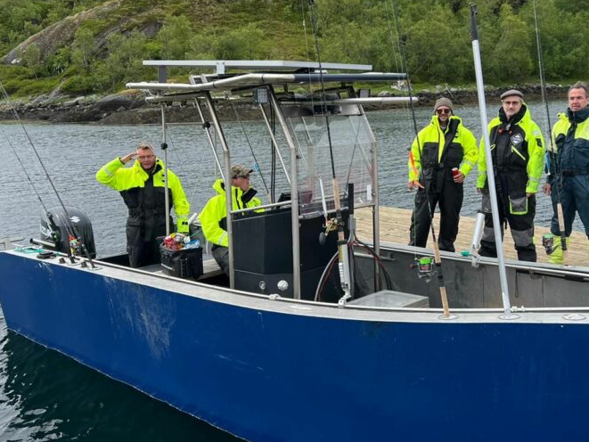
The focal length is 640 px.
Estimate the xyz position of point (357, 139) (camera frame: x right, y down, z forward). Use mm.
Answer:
(558, -719, 5601)

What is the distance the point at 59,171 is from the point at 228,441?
22427 mm

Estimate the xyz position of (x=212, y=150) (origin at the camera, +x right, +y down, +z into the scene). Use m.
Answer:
(-0.79, -0.69, 6.19)

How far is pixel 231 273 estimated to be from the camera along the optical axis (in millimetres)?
5623

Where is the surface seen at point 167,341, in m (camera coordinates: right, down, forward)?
(-1.08, 1.03, 5.58)

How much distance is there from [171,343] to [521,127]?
3869 mm

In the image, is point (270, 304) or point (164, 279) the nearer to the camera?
point (270, 304)

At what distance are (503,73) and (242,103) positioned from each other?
70.2 m

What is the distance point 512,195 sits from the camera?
6341 mm

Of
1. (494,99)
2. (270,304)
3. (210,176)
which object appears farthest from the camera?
(494,99)

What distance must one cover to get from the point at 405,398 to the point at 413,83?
208 feet

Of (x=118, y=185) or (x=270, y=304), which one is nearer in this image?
(x=270, y=304)

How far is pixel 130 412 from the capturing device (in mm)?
6699

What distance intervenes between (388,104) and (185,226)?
2839 millimetres

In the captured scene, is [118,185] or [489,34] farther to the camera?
[489,34]

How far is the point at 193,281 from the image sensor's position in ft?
18.4

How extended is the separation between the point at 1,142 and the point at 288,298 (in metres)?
40.9

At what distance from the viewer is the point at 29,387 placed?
7.60 metres

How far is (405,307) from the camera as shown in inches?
168

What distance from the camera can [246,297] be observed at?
16.2 feet

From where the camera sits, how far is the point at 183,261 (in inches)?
240

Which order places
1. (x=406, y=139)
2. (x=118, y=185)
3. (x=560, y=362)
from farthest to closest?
(x=406, y=139) > (x=118, y=185) > (x=560, y=362)

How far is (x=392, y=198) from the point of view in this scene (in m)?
17.0
